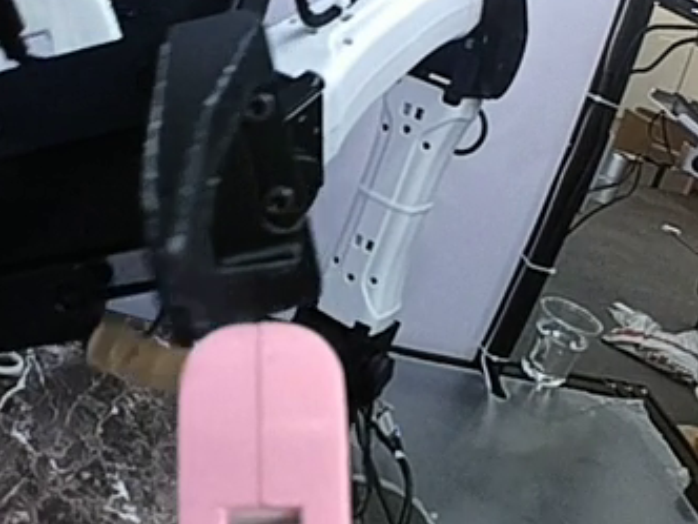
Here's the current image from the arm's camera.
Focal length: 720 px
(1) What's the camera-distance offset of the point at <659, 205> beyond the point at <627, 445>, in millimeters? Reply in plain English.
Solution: About 4801 millimetres further away.
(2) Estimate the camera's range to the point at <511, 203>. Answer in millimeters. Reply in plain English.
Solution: Somewhere near 807 millimetres.
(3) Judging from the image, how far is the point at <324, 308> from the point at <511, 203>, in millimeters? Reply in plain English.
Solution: Just about 339 millimetres.
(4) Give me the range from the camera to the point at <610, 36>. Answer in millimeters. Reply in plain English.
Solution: It's about 733 millimetres away.
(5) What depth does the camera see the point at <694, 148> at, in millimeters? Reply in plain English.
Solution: The point at <694, 148> sits about 864 millimetres away.
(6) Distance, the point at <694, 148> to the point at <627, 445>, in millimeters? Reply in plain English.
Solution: Estimated: 381 millimetres.
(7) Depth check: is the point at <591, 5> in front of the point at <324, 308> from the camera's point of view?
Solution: No
